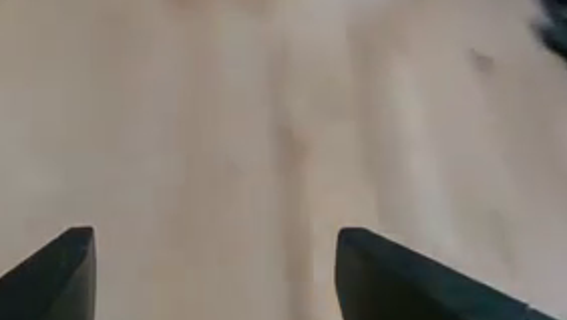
> How far is pixel 21,13 from pixel 407,314 (millimeters)?
around 241 mm
> Does the camera see pixel 407,314 from a shorter distance than pixel 451,141?
yes
> pixel 151,220 or pixel 397,310 nearer to camera
pixel 397,310
> which of pixel 123,230 and pixel 21,13 does the camera see from farther away
pixel 21,13
> For this image, determine the depth of pixel 43,304. Measure in millimeters.
around 72 mm
